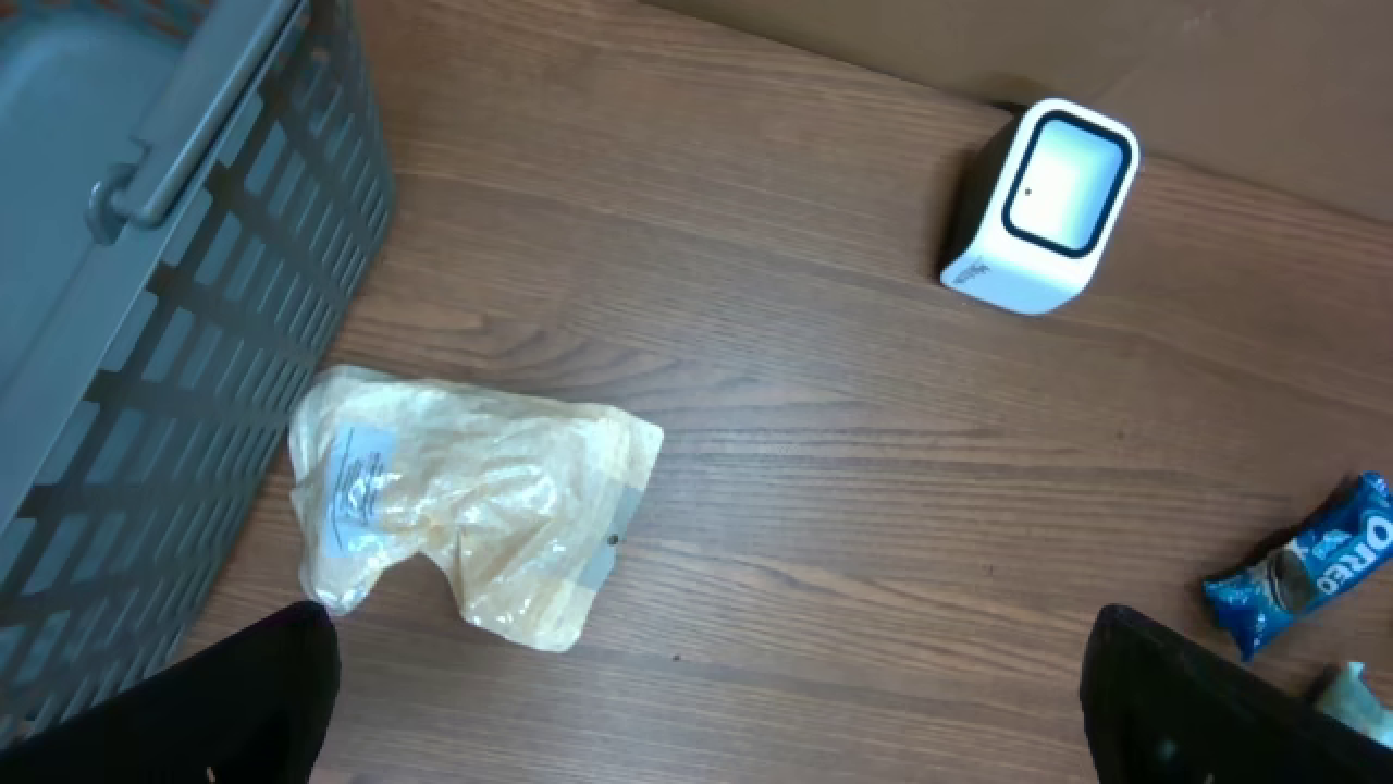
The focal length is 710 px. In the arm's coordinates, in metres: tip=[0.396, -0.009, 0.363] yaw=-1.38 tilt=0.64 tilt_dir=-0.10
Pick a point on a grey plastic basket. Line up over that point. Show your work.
Grey plastic basket: pixel (138, 210)
Spot straight below the gripper: (576, 533)
Gap right in the image: about -0.124 m
Gap up in the image: about 0.090 m
Image right, in the arm's axes = (cos(yaw), sin(yaw)) = (cos(-1.38), sin(-1.38)) = (0.190, -0.982)
Image up, in the arm's axes = (-sin(yaw), cos(yaw)) = (0.982, 0.190)
Move = gap right * image right + gap up * image up = -0.124 * (0.190, -0.982) + 0.090 * (0.982, 0.190) = (0.065, 0.139) m
Target = tip + move = (0.396, -0.009) + (0.065, 0.139) = (0.461, 0.130) m
Distance to move = sqrt(0.065^2 + 0.139^2) = 0.153 m
Lined up before moving (within 0.02 m)? 0.153 >= 0.02, so no
